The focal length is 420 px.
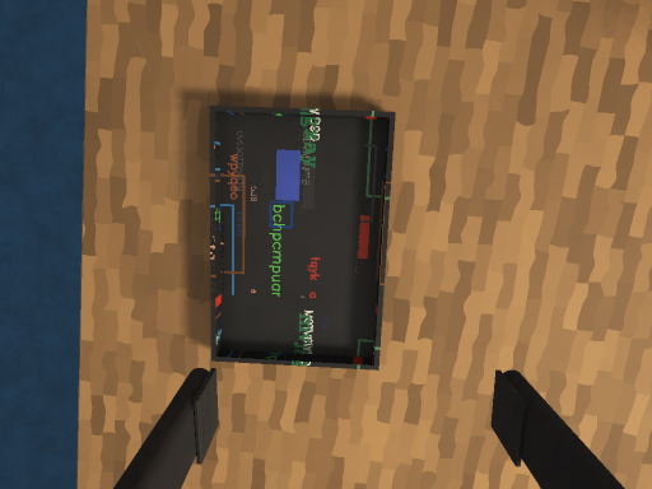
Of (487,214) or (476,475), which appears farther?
(476,475)

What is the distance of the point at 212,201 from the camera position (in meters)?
0.290

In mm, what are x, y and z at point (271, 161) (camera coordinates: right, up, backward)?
(-38, 59, -296)

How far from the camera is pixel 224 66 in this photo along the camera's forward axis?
0.950 feet

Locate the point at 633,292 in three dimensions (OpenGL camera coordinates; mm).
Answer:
(222, -34, -304)

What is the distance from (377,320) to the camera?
29.9cm

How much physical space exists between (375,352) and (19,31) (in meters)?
1.095

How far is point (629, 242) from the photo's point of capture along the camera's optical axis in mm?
299

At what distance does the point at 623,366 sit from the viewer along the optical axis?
31.4 centimetres

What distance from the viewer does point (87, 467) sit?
348 millimetres

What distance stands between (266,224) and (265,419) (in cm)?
15.6

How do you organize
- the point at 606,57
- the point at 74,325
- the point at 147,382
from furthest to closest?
the point at 74,325 > the point at 147,382 > the point at 606,57

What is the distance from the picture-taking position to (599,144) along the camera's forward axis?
288mm

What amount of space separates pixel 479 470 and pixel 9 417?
48.87 inches

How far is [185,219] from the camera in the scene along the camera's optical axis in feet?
1.013

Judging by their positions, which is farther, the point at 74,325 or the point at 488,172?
the point at 74,325

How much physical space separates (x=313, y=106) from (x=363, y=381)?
207mm

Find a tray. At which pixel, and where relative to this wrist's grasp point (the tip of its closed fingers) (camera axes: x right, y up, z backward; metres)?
[298,234], offset (-0.030, 0.059, -0.159)
